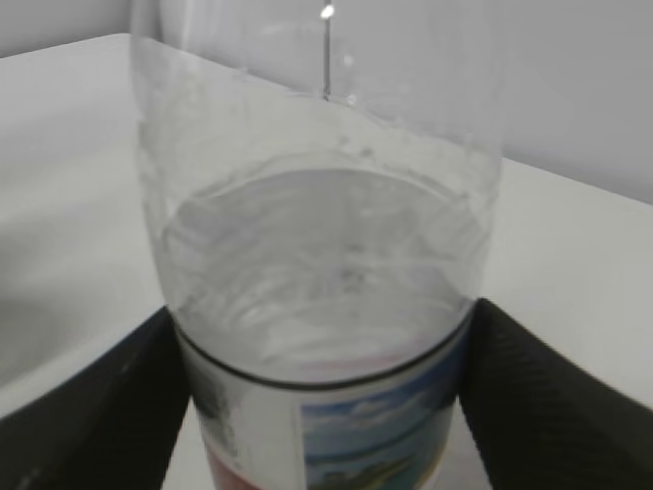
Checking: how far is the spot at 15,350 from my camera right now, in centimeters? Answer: 26.7 cm.
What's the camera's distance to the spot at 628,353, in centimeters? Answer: 25.4 cm.
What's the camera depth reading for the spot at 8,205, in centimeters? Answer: 38.8 cm.
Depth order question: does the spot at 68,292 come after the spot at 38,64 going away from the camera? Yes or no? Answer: No.
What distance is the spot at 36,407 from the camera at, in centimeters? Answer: 7.6 cm.
